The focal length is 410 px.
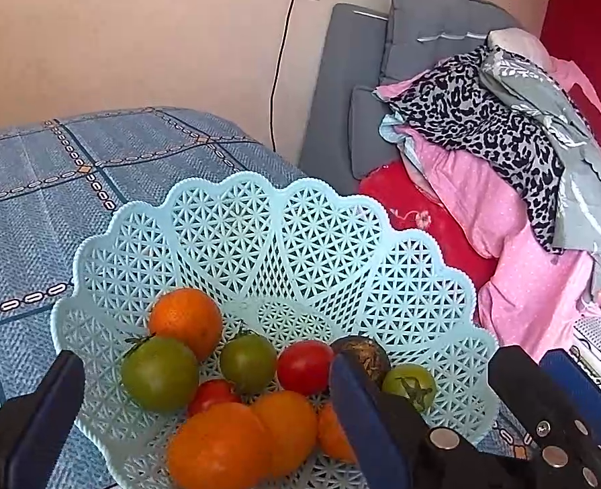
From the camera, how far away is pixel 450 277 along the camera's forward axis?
0.239 metres

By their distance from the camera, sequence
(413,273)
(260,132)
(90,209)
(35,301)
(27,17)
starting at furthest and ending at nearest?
1. (260,132)
2. (27,17)
3. (90,209)
4. (413,273)
5. (35,301)

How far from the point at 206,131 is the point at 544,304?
105.4cm

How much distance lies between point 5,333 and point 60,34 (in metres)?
0.969

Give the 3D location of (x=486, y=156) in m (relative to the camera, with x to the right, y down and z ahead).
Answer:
(0.581, -0.262, 1.157)

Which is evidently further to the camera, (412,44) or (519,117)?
(412,44)

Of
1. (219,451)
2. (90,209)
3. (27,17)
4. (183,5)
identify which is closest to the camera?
(219,451)

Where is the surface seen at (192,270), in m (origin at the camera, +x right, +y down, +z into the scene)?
(-0.067, 0.016, 0.249)

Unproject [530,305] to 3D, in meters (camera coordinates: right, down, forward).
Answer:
(0.678, 0.165, 1.056)

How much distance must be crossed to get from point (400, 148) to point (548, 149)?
543 mm

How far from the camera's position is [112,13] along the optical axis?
88.7cm

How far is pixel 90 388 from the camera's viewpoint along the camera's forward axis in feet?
0.482

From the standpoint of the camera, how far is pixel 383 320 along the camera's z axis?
25.5 cm

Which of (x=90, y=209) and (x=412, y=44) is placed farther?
(x=412, y=44)

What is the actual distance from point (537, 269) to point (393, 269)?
988 millimetres

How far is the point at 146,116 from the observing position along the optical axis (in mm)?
457

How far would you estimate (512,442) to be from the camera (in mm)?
227

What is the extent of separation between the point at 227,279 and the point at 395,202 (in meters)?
1.216

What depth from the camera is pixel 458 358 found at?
21.1cm

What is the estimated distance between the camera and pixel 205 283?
25.2 cm

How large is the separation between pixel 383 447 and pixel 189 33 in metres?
1.241

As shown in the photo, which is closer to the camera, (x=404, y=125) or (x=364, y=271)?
(x=364, y=271)

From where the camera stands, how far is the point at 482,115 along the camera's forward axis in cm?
127.3
